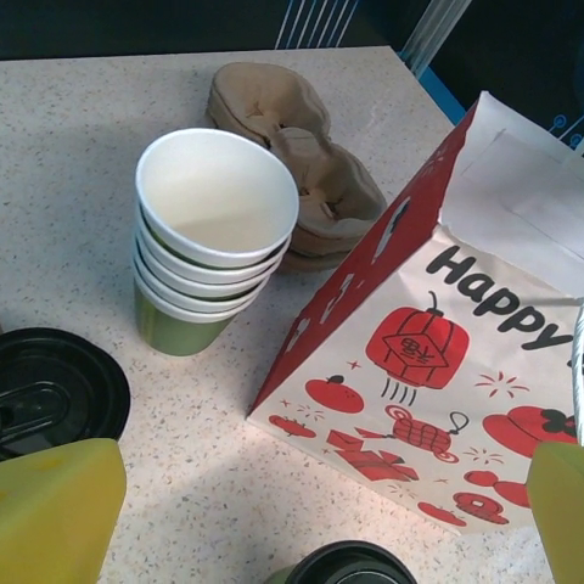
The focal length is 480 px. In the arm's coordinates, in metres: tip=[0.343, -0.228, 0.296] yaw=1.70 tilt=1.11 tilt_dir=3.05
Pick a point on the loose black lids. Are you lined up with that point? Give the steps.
Loose black lids: pixel (37, 392)
Going straight down, the gripper lands at: (153, 558)
Offset right in the picture ~ -0.091 m
Offset up in the picture ~ 0.082 m
Picture right, in the arm's axes = (cos(yaw), sin(yaw)) = (cos(1.70), sin(1.70)) = (-0.129, 0.992)
Picture up, in the arm's axes = (-sin(yaw), cos(yaw)) = (-0.992, -0.129)
Move = offset right * picture right + offset up * picture up = -0.091 * (-0.129, 0.992) + 0.082 * (-0.992, -0.129) = (-0.070, -0.101) m
Target = tip + move = (0.343, -0.228) + (-0.070, -0.101) = (0.273, -0.329) m
Length of the move = sqrt((-0.070)**2 + (-0.101)**2) = 0.123 m
Lined up (within 0.02 m)? 0.123 >= 0.02, so no
